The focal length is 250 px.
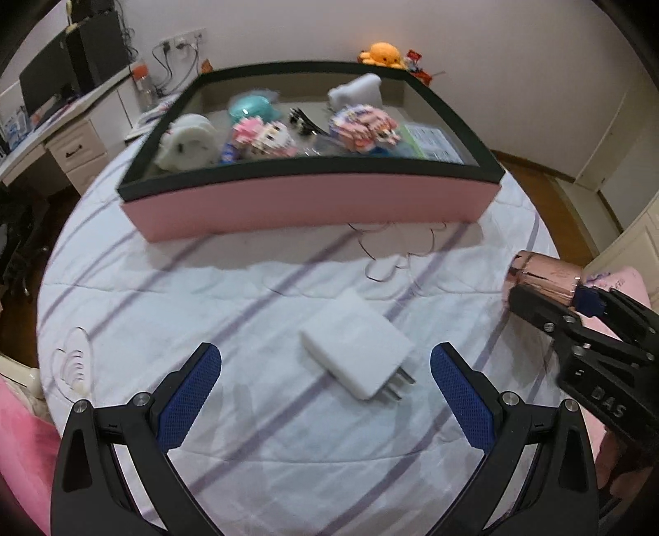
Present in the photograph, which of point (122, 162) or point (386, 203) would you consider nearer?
point (386, 203)

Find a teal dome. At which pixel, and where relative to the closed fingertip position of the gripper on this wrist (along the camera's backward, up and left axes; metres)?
(251, 109), offset (-0.083, 0.199, 0.073)

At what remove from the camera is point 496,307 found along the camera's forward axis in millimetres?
153

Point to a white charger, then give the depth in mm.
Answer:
(356,355), 121 mm

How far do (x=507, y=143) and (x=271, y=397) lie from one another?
2.250 m

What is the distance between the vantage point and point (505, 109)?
1.157m

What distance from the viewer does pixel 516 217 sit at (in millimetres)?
202

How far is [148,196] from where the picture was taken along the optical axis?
132mm

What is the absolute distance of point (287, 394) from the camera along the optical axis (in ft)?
0.409

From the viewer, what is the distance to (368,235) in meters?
0.179

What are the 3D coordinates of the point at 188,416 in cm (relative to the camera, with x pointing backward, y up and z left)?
(-7.2, -5.3, 5.0)

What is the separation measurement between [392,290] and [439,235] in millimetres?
65

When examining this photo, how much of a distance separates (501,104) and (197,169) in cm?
196.2

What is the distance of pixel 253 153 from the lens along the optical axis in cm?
18.3

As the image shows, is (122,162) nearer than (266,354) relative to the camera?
No

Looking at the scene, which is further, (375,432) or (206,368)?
(375,432)

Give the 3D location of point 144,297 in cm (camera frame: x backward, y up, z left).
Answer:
(-14.5, -1.8, 12.5)

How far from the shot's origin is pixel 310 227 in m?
0.181

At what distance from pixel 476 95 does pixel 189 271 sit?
1.814m
